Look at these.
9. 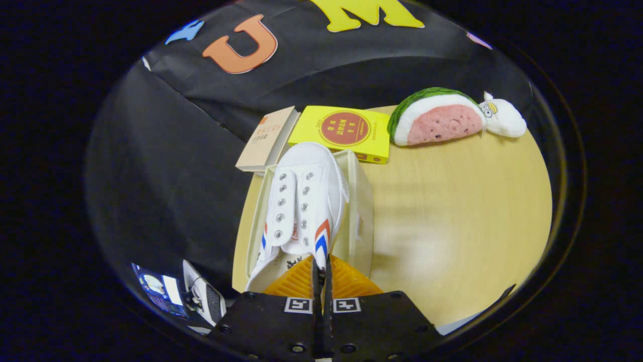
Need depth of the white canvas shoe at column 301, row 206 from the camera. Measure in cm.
15.6 cm
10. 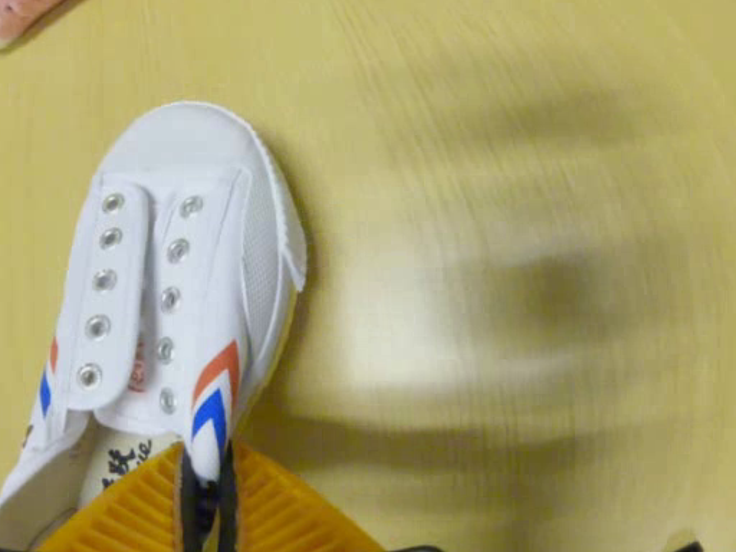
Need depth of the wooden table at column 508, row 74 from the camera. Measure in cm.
16.9 cm
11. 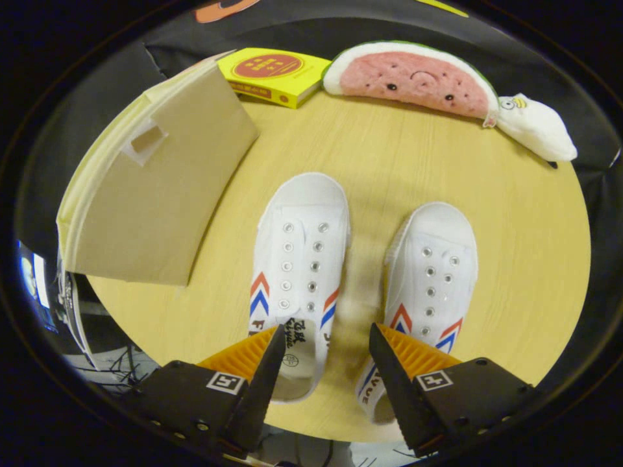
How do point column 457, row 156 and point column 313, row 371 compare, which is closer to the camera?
Point column 313, row 371
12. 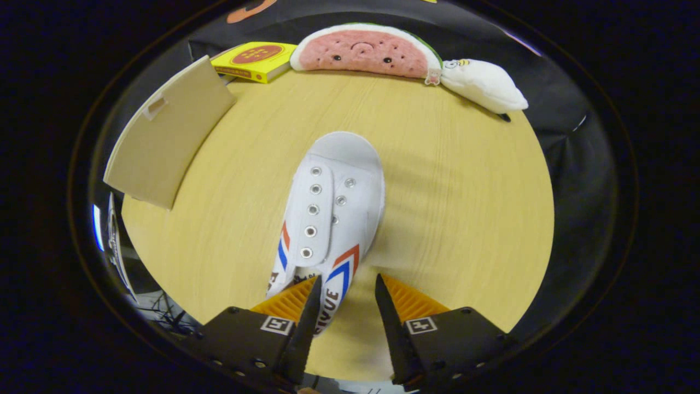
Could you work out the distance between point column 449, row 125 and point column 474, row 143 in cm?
4.6 cm
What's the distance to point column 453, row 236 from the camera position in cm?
15.6 cm
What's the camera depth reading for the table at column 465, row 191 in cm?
17.0 cm
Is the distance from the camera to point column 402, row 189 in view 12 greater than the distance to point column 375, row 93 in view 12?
No
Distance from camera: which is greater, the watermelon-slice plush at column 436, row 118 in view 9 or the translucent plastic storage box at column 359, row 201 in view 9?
The watermelon-slice plush
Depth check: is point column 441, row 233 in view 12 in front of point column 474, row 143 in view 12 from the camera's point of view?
Yes
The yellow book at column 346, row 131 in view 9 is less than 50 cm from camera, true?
Yes
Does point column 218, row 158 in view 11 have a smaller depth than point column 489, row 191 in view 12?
No
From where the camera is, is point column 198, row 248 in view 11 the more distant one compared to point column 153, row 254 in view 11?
Yes
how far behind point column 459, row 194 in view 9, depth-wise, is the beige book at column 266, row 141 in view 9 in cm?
19.3 cm
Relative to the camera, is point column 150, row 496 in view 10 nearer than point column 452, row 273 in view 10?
Yes
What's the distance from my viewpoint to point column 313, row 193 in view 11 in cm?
17.6 cm
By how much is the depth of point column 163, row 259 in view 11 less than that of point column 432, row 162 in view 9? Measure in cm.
15.8 cm
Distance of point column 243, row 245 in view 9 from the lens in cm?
48.9 cm
